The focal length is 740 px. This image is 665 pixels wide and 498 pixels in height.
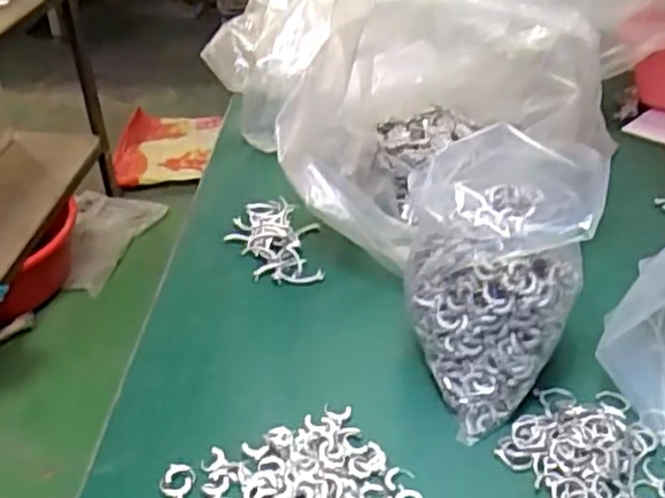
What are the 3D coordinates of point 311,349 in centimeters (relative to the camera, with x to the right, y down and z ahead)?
(-1.3, 6.1, 44.9)

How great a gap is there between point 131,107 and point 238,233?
1.982 metres

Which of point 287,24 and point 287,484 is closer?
point 287,484

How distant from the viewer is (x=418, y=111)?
0.625 m

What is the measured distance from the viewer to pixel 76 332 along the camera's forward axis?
1.503 m

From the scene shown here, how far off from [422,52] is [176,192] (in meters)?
1.369

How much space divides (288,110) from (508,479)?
252 mm

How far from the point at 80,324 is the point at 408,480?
1.280 meters

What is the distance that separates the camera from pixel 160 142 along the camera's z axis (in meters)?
2.079

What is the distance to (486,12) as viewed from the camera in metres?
0.439

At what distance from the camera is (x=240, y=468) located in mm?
371

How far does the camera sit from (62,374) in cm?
140.5

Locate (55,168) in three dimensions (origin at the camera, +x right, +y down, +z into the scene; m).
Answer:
(-0.648, -0.190, 1.698)

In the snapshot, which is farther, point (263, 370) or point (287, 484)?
point (263, 370)

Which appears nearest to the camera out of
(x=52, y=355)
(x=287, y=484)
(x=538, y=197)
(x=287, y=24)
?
(x=287, y=484)

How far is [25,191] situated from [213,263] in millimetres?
1301

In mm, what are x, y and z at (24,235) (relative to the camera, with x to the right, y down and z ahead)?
(-658, -28, 1550)

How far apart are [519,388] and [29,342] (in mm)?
1306

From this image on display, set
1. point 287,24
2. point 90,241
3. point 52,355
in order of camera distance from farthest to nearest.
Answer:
point 90,241 → point 52,355 → point 287,24

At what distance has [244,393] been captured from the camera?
0.419 metres

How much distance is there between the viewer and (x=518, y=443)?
1.271 ft

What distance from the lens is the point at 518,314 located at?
1.268 ft

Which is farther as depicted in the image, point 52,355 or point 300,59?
point 52,355
